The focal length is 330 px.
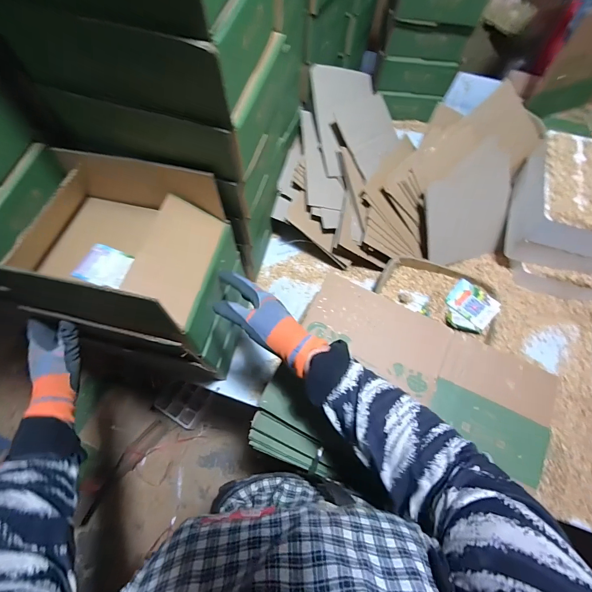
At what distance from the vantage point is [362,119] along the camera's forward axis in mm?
750

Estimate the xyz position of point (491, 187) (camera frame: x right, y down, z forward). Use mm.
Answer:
(438, -243, 747)

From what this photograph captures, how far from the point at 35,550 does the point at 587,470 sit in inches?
33.50

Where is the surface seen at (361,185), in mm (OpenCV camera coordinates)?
(143, -243, 730)

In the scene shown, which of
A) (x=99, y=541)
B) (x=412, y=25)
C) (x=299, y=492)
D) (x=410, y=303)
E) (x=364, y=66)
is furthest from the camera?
(x=99, y=541)

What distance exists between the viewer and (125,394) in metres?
1.138

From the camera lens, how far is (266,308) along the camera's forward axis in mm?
445

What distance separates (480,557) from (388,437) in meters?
0.124

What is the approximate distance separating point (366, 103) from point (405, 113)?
292 mm

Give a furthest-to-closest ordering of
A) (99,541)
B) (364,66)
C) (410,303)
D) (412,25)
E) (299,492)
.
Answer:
(99,541) > (364,66) > (412,25) > (410,303) > (299,492)

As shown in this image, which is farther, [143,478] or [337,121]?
[143,478]

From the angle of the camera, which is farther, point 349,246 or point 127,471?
point 127,471

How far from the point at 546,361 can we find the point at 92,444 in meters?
1.277

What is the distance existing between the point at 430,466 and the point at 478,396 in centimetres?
26.7

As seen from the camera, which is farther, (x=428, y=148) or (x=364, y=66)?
(x=364, y=66)

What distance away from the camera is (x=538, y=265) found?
2.411ft

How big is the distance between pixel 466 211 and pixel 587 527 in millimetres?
641

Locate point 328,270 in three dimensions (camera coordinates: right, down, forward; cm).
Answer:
(7.8, -6.2, 79.2)

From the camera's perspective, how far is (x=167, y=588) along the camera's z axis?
24.2cm

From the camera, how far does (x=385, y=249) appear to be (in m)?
0.727

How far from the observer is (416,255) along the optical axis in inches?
29.41

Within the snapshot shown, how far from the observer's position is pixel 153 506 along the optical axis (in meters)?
1.209

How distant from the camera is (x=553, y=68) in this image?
79.3cm
